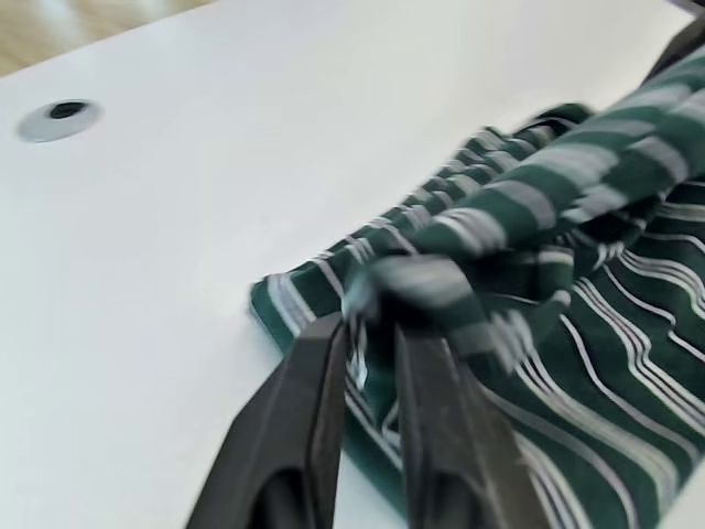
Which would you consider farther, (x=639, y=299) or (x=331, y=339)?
(x=639, y=299)

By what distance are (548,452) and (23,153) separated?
14.02 inches

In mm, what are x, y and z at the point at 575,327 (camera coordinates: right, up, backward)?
(100, -18, -156)

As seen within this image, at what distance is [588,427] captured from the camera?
0.135 m

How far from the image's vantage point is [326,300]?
153 mm

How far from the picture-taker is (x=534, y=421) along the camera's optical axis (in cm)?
13.7

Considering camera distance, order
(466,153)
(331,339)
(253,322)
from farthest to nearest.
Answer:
(466,153) → (253,322) → (331,339)

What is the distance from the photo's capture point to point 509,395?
14.2cm

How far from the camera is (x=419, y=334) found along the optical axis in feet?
0.255

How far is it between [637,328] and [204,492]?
18.8 cm

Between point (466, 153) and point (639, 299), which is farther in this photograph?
point (466, 153)

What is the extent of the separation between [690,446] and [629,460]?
1.19 inches

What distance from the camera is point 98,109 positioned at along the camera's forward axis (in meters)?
0.256

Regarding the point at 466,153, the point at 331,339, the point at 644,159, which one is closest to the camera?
the point at 331,339

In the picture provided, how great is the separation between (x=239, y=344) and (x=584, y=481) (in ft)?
0.494

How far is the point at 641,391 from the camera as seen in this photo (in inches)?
5.62

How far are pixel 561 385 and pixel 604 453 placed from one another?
0.028m

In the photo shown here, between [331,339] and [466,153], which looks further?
[466,153]

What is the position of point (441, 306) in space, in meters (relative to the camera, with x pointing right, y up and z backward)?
(0.021, -0.005, -0.085)

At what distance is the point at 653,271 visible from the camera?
17.3 centimetres

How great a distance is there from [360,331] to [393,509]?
0.249 ft

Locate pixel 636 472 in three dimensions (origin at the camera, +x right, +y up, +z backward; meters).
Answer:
(0.105, -0.070, -0.126)

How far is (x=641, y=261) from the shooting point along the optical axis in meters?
0.177
